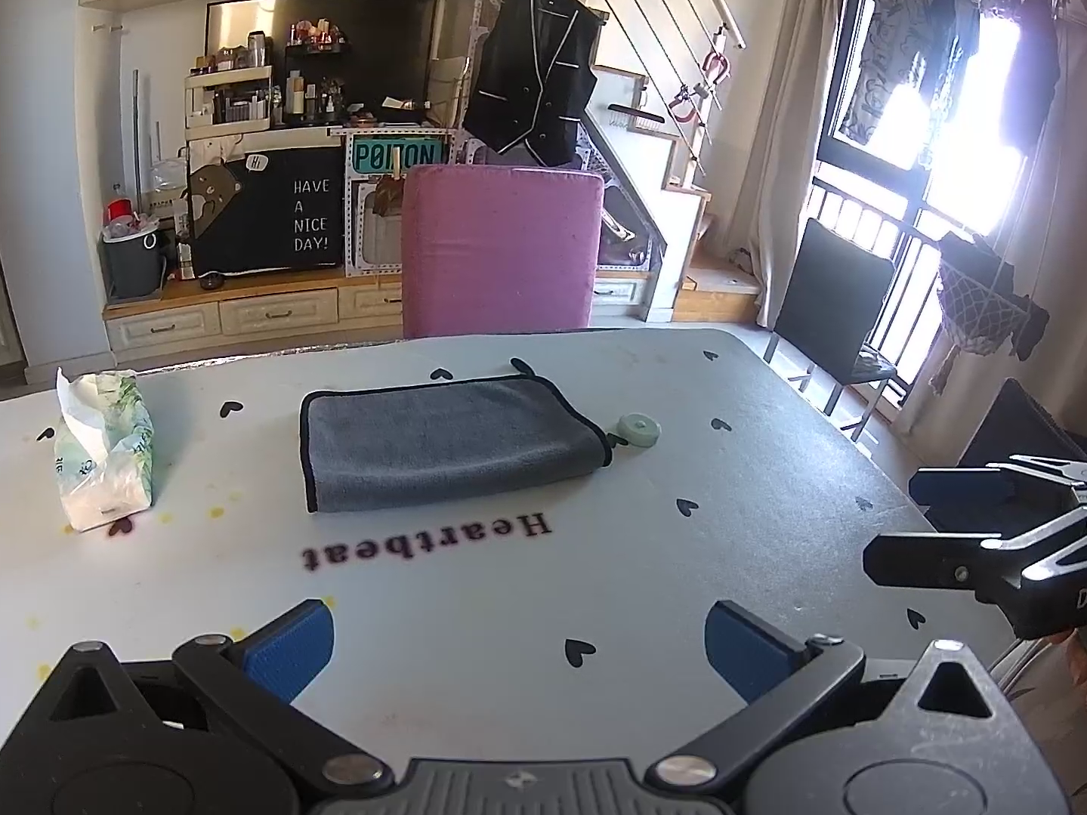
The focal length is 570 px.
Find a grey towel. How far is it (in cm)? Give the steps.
Position in the image: (405, 446)
Edges: (301, 454), (599, 429)
Size in the image = sqrt((599 - 301)**2 + (454 - 429)**2) = 299 px
Actual size ~ 30.3 cm
Depth = focal length * actual size / size in the image = 570 * 30.3 / 299 = 57.8 cm
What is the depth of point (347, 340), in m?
2.168
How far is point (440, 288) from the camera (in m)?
1.950
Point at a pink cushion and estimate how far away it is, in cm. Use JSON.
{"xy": [501, 245], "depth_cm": 195.7}
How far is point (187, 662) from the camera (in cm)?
8.3
